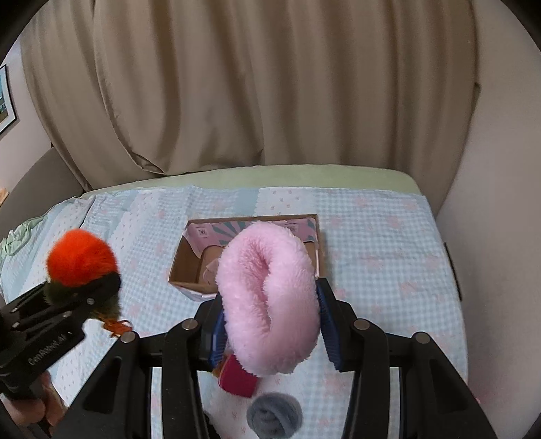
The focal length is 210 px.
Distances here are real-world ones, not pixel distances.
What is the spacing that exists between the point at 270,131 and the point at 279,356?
2.343 feet

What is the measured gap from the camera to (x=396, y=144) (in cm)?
68.5

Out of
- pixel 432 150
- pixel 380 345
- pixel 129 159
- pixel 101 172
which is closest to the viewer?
pixel 380 345

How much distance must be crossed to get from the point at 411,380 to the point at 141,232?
0.77 meters

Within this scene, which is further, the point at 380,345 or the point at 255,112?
the point at 255,112

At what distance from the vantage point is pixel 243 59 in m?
0.52

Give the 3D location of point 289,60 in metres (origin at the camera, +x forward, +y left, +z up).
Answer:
(0.507, -0.056, 0.483)

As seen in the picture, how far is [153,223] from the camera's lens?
0.66m

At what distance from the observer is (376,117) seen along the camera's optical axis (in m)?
0.61

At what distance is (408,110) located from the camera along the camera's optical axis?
569 mm

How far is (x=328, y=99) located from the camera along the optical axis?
0.58 m

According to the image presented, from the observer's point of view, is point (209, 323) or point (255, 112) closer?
point (209, 323)

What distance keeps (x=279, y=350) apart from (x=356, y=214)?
0.54 meters

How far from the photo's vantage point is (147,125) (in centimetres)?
67.0

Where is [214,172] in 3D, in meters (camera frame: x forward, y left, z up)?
(0.812, 0.223, 0.186)

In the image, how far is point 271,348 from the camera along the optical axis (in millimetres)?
74

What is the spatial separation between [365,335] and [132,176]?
1.14 m

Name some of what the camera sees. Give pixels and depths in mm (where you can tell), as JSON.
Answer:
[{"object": "tan curtain", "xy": [273, 80], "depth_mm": 551}, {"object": "rolled-up gray sock", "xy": [275, 416]}, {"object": "cardboard box", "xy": [185, 267], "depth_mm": 452}, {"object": "light blue checked blanket", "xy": [377, 243], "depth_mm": 480}, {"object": "small dark pink block", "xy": [238, 378], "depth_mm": 276}, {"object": "fluffy pink ring", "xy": [268, 298]}]
